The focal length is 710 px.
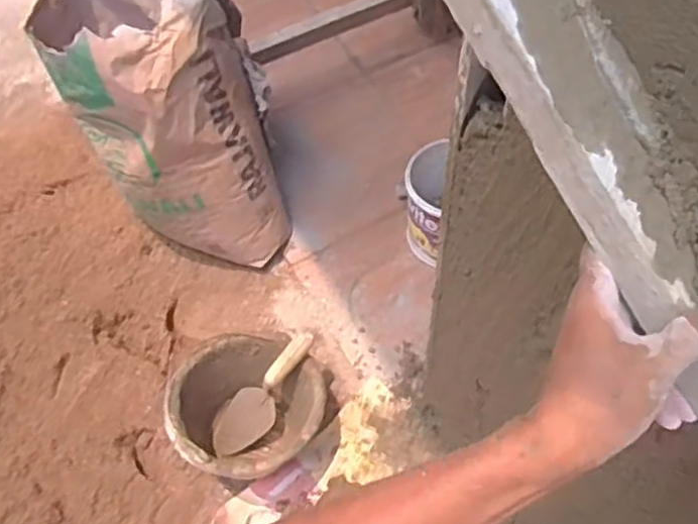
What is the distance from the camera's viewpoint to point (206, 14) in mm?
1097

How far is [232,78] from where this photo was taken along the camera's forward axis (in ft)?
3.85

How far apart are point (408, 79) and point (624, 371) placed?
130.2 cm

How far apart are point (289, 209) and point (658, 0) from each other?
1099 mm

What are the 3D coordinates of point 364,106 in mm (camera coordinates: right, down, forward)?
(36, -340, 1542)

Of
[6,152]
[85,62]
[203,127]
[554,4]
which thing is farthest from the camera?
[6,152]

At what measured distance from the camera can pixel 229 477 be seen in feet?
3.59

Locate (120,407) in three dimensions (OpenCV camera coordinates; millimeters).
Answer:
(-380, 242, 1242)

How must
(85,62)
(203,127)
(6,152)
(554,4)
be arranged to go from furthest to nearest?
1. (6,152)
2. (203,127)
3. (85,62)
4. (554,4)

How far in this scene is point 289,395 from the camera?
1.27 metres

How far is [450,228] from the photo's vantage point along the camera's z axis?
784 mm

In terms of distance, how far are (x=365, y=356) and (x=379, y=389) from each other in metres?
0.07

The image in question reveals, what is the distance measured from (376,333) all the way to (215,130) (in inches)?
18.23

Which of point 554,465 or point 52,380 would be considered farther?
point 52,380

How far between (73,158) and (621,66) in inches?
54.60

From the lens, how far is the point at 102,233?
1.41m

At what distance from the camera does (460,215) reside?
752 millimetres

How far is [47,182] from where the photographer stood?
1451mm

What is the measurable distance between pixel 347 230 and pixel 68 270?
0.51m

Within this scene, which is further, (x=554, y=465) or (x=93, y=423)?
(x=93, y=423)

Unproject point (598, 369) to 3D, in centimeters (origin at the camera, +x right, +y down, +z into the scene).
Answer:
(13.0, 5.6, 36.5)

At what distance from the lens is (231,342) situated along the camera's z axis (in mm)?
1239

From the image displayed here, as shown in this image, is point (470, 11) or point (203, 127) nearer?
point (470, 11)
